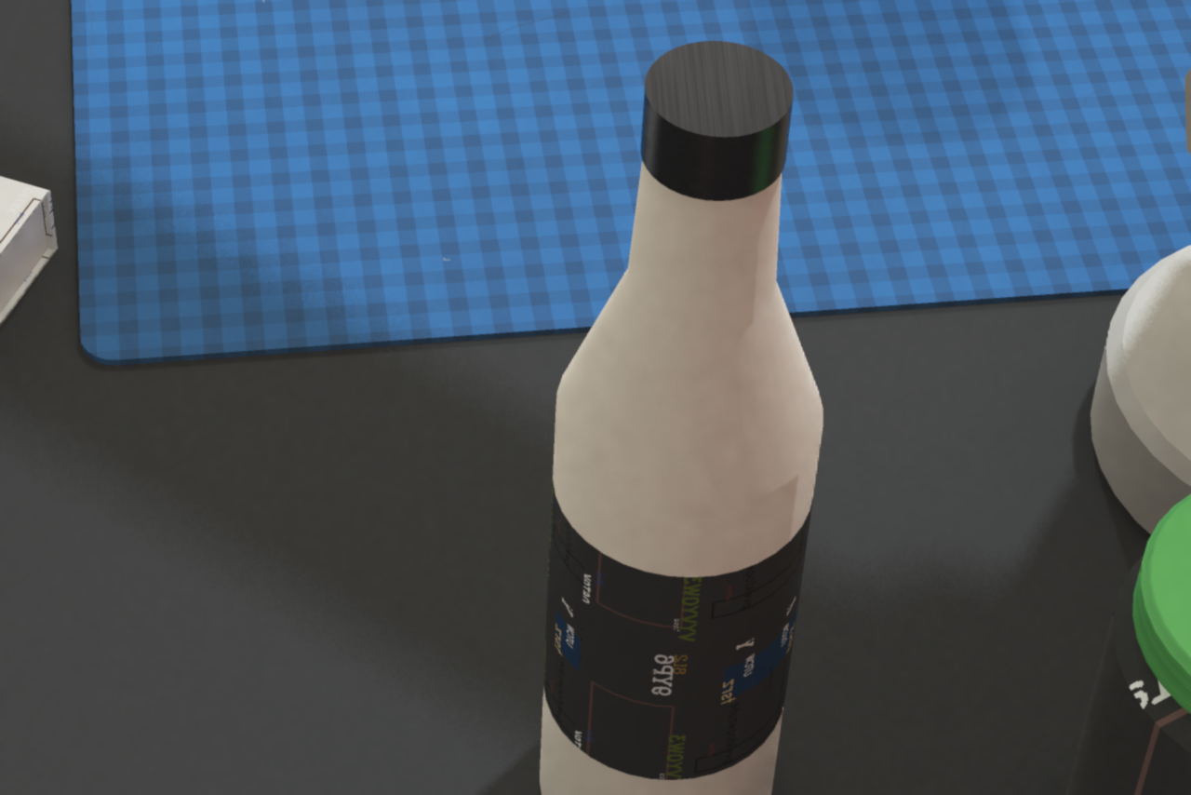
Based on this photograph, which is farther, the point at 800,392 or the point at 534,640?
the point at 534,640

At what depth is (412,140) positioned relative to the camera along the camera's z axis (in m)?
0.918

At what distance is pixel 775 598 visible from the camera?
2.192ft

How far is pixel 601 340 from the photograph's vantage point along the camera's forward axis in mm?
632

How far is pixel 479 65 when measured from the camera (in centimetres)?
94.5

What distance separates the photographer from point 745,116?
0.580m

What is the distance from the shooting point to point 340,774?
749 millimetres

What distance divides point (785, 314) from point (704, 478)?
40mm

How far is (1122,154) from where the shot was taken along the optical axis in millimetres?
927

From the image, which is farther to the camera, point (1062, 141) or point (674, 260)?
point (1062, 141)

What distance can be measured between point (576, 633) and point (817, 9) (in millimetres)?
354

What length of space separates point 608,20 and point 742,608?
0.349 meters

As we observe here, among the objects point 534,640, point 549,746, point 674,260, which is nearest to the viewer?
point 674,260

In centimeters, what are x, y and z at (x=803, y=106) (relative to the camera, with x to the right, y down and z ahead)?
(6.7, -9.3, 93.7)

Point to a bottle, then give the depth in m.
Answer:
(684, 462), 0.627 m

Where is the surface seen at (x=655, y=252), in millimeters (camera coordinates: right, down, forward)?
(12, -30, 604)

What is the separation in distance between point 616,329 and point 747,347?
29 millimetres

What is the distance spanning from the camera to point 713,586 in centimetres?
65.2
